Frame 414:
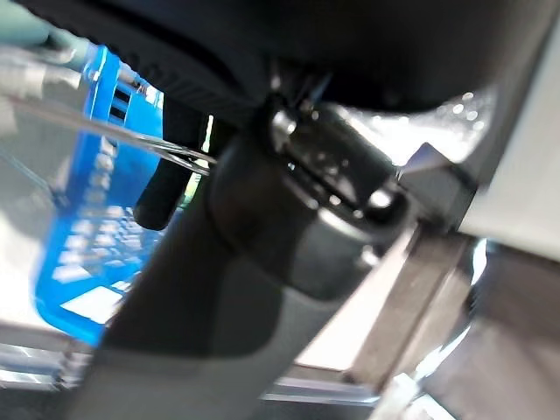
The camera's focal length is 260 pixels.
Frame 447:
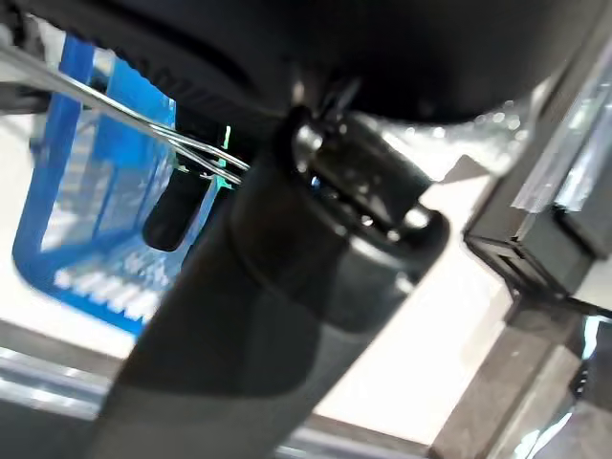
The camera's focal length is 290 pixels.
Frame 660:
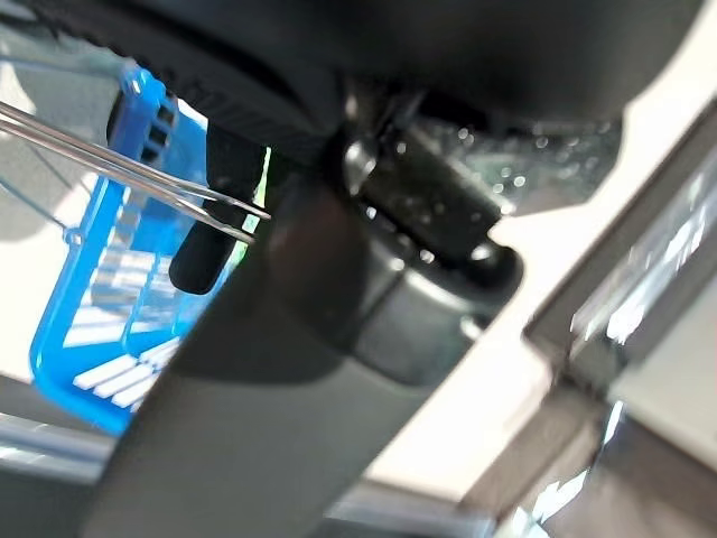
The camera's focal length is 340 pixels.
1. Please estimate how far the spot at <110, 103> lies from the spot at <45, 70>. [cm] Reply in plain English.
I get 6.8 centimeters.
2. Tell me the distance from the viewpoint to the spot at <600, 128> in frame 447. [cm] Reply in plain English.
Around 52.9 centimeters.
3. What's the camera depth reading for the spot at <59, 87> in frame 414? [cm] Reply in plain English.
The camera is 41.2 centimeters from the spot at <59, 87> in frame 414.
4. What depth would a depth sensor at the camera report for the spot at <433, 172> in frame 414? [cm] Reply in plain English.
Its depth is about 62.3 centimeters.
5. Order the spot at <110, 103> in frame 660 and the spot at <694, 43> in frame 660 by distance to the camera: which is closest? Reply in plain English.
The spot at <110, 103> in frame 660 is nearer the lens.
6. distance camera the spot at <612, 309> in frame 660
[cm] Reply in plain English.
About 81.0 centimeters from the camera.
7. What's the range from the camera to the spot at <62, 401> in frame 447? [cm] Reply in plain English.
Estimated at 38.4 centimeters.
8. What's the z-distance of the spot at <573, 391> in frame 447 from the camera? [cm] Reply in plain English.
The spot at <573, 391> in frame 447 sits about 79.4 centimeters away.
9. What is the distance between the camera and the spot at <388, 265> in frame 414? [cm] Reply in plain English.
88.8 centimeters or so.
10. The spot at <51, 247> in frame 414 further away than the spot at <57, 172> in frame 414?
nope
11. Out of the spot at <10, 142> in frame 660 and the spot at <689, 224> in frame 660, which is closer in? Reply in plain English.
That would be the spot at <10, 142> in frame 660.
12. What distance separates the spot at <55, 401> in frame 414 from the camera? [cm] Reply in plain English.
Approximately 40.4 centimeters.
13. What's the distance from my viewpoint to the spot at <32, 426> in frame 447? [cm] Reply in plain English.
Approximately 37.4 centimeters.
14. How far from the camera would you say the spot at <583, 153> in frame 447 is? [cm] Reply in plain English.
That's 53.5 centimeters.
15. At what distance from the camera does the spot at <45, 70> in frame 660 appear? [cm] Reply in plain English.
That's 37.4 centimeters.
